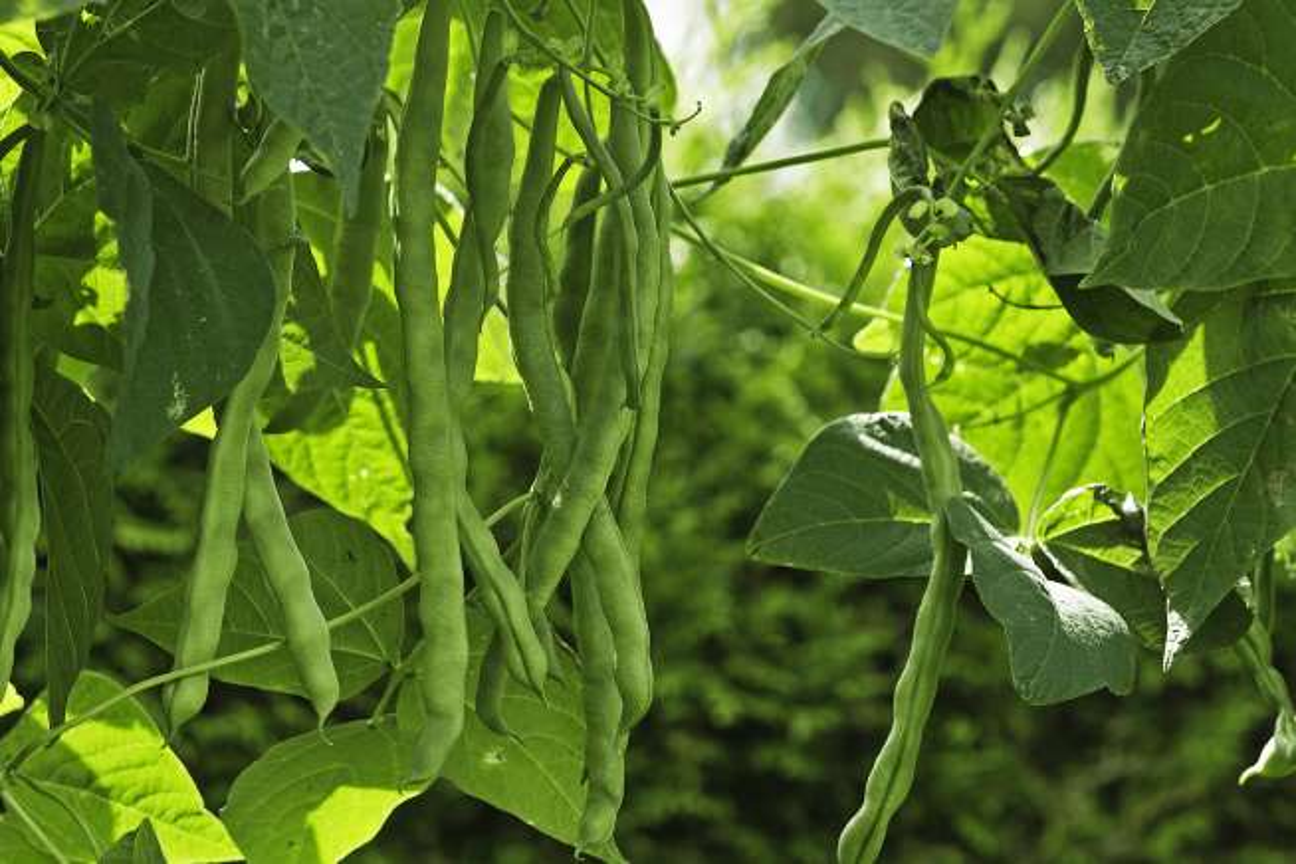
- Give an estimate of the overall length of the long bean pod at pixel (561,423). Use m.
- 0.153 m
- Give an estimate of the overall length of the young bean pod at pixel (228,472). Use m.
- 0.132 m
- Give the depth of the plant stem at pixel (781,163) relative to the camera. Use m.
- 0.896 m
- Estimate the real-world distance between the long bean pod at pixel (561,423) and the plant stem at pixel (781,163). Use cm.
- 17.7 cm
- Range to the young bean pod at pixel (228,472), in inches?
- 28.4 in
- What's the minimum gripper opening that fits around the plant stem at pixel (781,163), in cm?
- 0.3 cm
